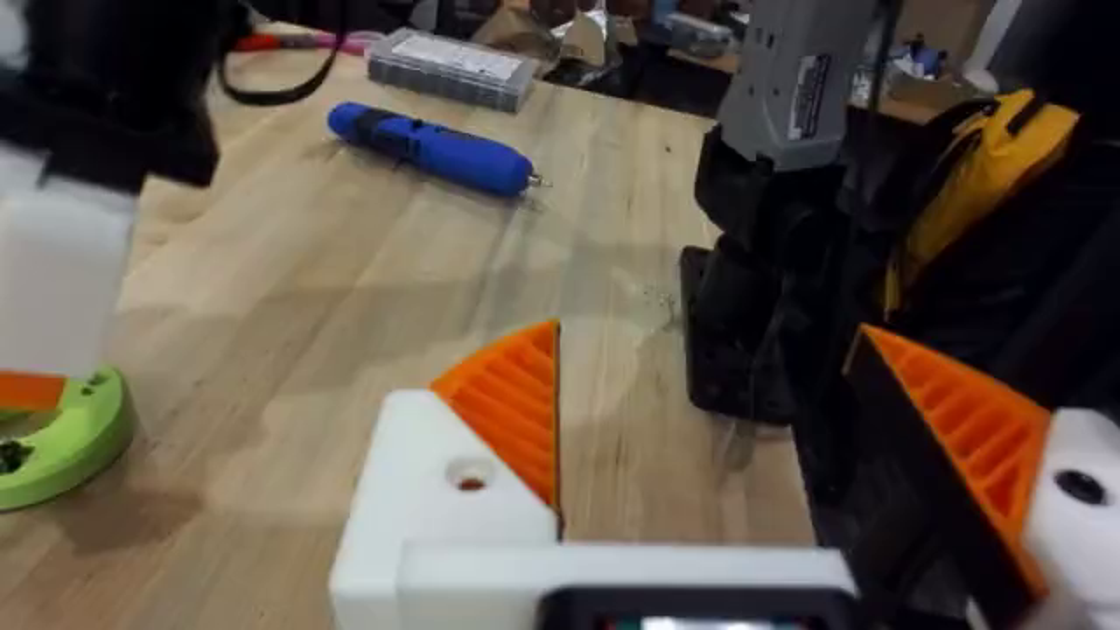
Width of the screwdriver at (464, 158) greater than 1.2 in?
yes
